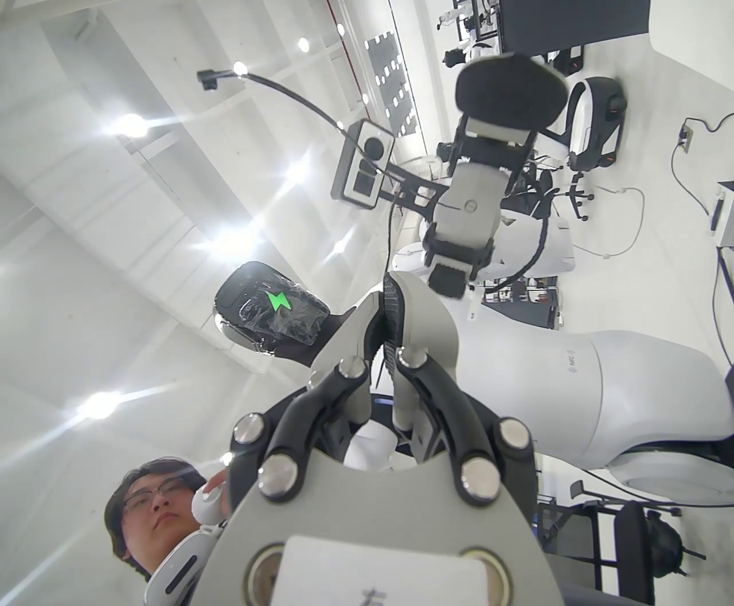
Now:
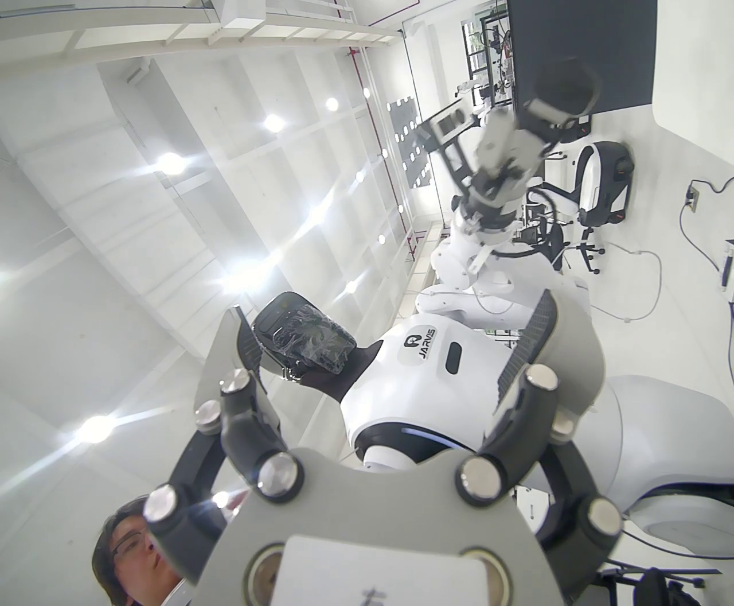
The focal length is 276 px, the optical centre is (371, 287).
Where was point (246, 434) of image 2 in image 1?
on the gripper
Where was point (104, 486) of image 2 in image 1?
[116, 458]
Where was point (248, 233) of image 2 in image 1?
[226, 197]
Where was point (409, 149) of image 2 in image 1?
[391, 93]
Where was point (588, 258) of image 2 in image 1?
[577, 205]
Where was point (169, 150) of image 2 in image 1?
[129, 110]
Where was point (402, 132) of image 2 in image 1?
[383, 73]
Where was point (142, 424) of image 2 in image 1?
[145, 397]
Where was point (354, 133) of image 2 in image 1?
[331, 77]
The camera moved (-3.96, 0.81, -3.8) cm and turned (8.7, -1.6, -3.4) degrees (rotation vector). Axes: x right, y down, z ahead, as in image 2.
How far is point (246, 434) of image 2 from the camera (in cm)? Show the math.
Same point in image 1: it moves with the camera, so can't triangulate
Depth ≈ 7.0 cm
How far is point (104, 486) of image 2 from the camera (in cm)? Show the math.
Same point in image 1: (116, 458)
Lens distortion: too large to triangulate
Depth ≈ 261.1 cm
